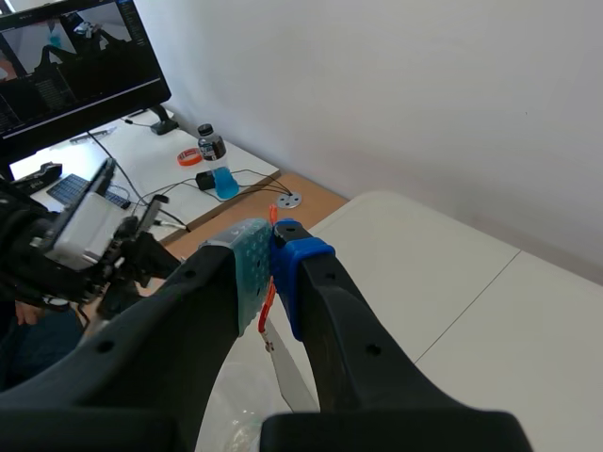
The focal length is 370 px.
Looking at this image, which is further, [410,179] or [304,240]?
[410,179]

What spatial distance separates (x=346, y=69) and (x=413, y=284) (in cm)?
49.1

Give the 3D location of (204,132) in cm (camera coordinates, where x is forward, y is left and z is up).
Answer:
(98.6, 27.3, 24.6)

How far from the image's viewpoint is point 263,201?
108.0 centimetres

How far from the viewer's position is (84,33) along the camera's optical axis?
3.707 ft

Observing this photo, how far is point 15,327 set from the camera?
39.59 inches

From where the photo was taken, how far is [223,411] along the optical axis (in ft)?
1.368

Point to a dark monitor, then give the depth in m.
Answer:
(74, 56), 1.142 m

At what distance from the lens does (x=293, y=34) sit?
83.6cm

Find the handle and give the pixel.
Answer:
(267, 311)

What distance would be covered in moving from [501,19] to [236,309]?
1.896 ft

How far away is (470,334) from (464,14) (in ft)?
1.486

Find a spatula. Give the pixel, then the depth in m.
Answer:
(293, 377), 0.433 m

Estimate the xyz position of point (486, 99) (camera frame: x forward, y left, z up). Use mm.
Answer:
(577, -284, 197)

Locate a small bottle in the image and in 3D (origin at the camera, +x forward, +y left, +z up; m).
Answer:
(213, 151), at (1.006, 0.255, 0.199)

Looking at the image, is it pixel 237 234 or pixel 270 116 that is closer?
pixel 237 234

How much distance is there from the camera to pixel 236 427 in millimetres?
401

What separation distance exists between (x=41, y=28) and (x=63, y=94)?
18.7cm

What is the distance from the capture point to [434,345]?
1.420ft

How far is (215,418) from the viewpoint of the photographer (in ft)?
1.355

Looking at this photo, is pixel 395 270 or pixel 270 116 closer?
pixel 395 270
